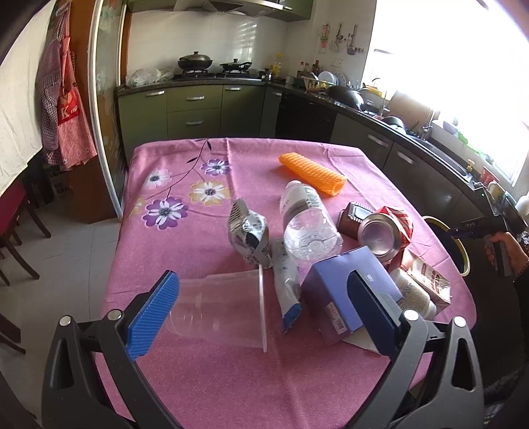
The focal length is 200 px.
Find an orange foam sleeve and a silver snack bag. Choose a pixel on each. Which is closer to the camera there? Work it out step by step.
Orange foam sleeve: at (312, 173), depth ≈ 38.0 cm
Silver snack bag: at (248, 231), depth ≈ 18.9 cm
Depths: 18.9 < 38.0
Closer to the camera: silver snack bag
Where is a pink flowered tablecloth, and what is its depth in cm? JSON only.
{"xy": [185, 231], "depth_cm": 26.3}
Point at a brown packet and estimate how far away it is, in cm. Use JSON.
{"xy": [354, 218], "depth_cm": 29.0}
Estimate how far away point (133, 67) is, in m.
1.222
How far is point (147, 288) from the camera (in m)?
0.191
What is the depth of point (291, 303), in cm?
17.4
